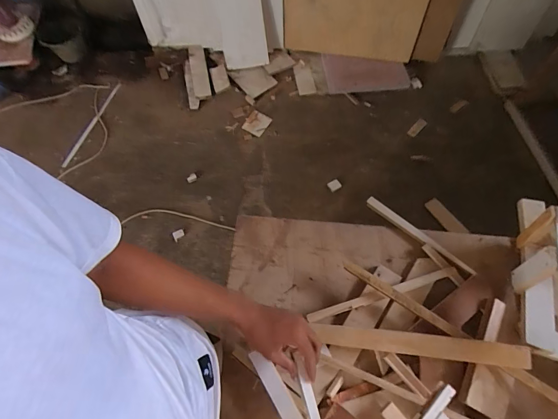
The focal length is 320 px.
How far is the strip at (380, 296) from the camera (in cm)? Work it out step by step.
Opposite edges: (307, 319), (455, 270)
Real size ≈ 31.1 cm
Size in pixels = √((455 − 307)² + (319 − 270)²) = 156 px
Depth = focal length × real size / size in pixels = 320 × 31.1 / 156 = 63.8 cm
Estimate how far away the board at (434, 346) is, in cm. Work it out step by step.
Opposite edges: (314, 330), (531, 358)
Real size ≈ 39.5 cm
Size in pixels = √((531 − 314)² + (358 − 330)²) = 219 px
Depth = focal length × real size / size in pixels = 320 × 39.5 / 219 = 57.7 cm
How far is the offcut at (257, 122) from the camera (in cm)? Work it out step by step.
Opposite edges: (246, 117), (266, 129)
Real size ≈ 12.7 cm
Size in pixels = √((266 − 246)² + (129 − 117)²) = 23 px
Depth = focal length × real size / size in pixels = 320 × 12.7 / 23 = 176.7 cm
